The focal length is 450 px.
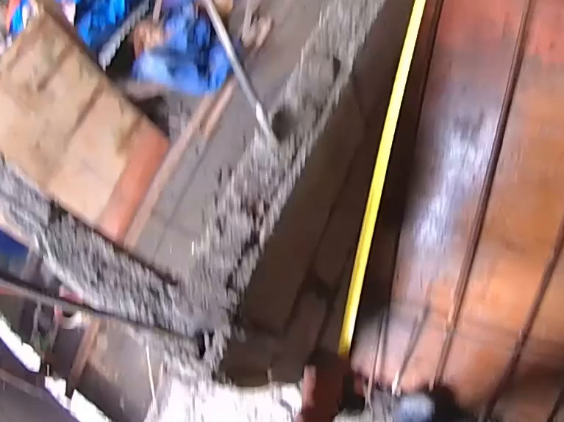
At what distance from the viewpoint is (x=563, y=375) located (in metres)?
1.00

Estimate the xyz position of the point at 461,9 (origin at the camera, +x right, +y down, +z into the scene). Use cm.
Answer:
(37.3, -44.4, 86.1)

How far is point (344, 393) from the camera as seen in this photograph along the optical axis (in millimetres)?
668

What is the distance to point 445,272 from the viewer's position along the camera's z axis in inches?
42.24

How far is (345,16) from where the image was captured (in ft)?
2.34

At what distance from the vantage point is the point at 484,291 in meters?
1.02

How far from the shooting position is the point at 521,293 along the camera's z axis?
964mm

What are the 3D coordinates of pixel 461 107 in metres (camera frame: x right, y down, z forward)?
(0.396, -0.231, 0.932)

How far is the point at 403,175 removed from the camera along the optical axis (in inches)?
41.66

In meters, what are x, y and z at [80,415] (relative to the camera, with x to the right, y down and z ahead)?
(-1.678, 1.543, 2.992)

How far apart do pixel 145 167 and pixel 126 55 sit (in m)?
0.86

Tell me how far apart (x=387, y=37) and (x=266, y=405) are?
1.51 meters

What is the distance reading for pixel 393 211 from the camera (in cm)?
110.6

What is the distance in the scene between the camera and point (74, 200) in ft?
7.86

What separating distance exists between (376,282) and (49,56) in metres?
1.97
